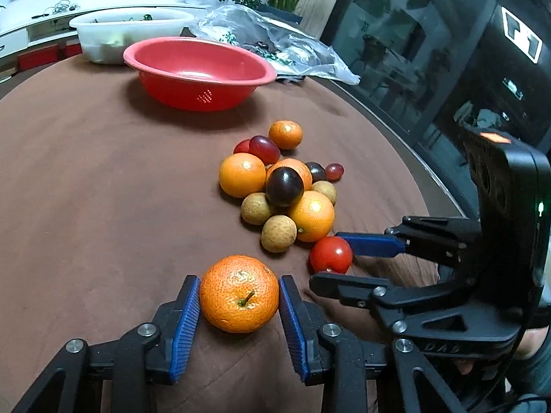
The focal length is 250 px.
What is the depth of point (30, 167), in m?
0.17
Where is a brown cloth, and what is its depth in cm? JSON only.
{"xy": [65, 203], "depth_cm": 15.8}
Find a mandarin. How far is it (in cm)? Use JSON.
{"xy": [238, 293], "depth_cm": 10.3}
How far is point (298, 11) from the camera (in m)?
1.72
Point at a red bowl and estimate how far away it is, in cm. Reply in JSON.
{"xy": [197, 71], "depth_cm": 33.2}
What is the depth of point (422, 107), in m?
1.61
